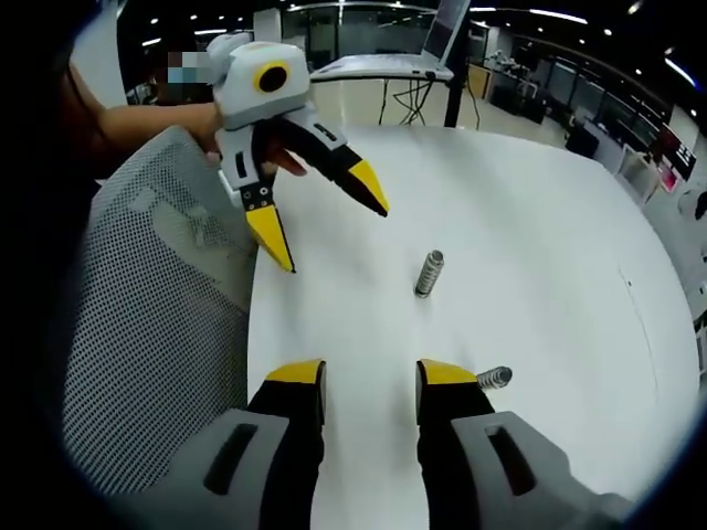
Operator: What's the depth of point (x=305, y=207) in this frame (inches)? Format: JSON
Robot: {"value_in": 11.6}
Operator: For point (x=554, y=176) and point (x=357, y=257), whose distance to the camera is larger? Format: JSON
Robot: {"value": "point (x=554, y=176)"}
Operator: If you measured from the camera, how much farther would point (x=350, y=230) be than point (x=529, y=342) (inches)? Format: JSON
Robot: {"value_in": 3.5}
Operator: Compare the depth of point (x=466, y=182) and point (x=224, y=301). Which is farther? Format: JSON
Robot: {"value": "point (x=466, y=182)"}
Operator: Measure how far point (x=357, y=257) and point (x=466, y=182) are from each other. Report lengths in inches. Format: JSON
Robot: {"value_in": 9.0}
